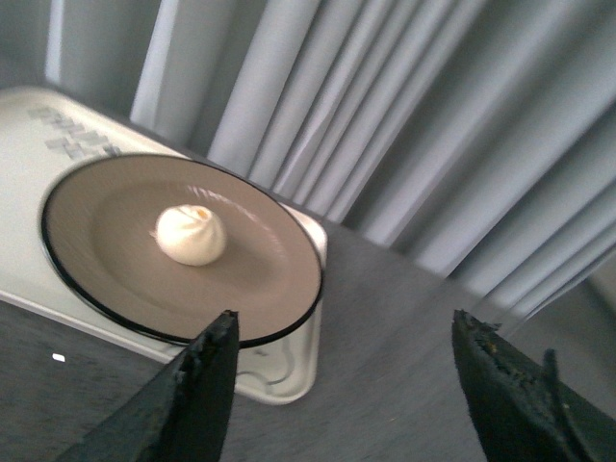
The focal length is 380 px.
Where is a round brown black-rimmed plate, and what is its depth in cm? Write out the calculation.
Pixel: (101, 211)
Endpoints: (44, 205), (318, 296)
Span in the image = √((318 - 44)² + (296 - 205)²) = 289 px
Actual span ≈ 21.9 cm
Distance from the camera = focal length · actual span / span in the image = 380 · 21.9 / 289 = 28.8 cm
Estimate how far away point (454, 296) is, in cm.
57.6
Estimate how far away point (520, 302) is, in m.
0.612
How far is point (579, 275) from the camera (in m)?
0.565
